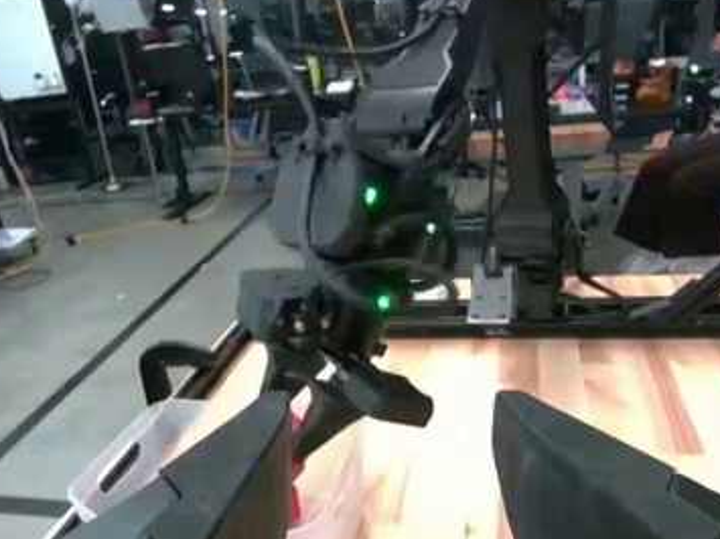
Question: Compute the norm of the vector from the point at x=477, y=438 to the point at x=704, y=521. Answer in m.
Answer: Estimated: 0.564 meters.

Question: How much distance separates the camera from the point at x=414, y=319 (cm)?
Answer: It's about 83.8 centimeters away.

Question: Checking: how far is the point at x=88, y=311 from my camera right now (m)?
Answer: The depth is 3.461 meters.

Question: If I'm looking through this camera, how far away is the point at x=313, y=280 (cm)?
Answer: 43.1 centimeters.

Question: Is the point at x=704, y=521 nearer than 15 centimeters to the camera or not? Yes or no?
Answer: yes

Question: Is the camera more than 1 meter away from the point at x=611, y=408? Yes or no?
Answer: no

